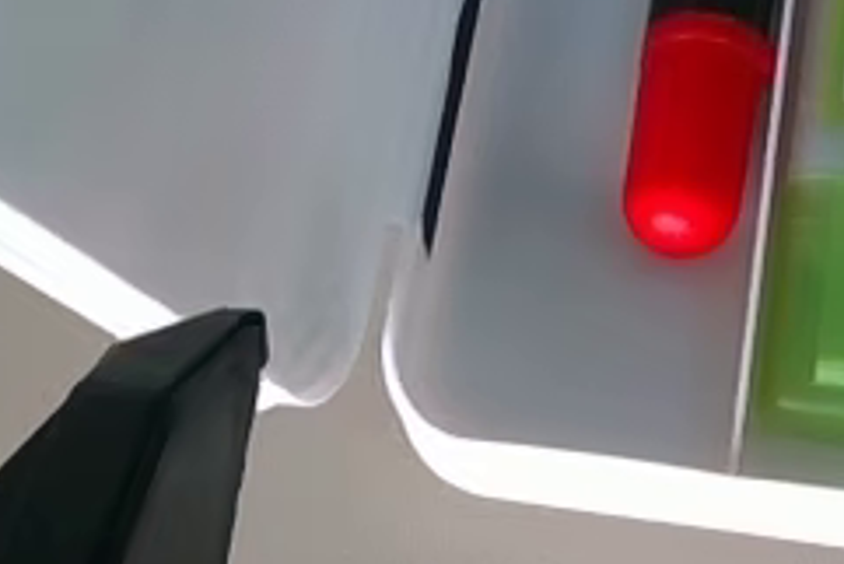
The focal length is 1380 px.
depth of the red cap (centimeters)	19
